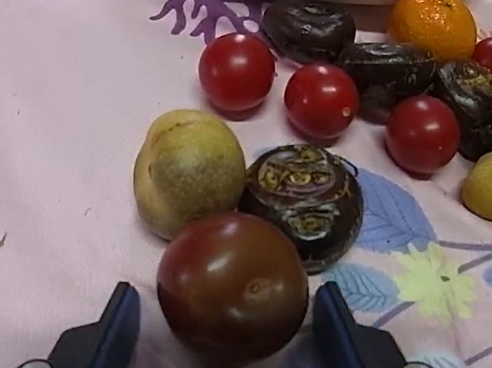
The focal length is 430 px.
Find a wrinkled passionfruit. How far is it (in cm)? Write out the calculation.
Position in the image: (304, 198)
Edges: (260, 155), (354, 241)
Apparent size = √((354 − 260)² + (241 − 155)²) = 127 px
Real size ≈ 4.1 cm
Distance from the camera = focal length × real size / apparent size = 430 × 4.1 / 127 = 13.9 cm
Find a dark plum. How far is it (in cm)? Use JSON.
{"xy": [233, 289], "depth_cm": 9.5}
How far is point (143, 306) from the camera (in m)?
0.13
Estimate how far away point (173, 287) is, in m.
0.10
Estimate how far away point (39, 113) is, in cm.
17.2
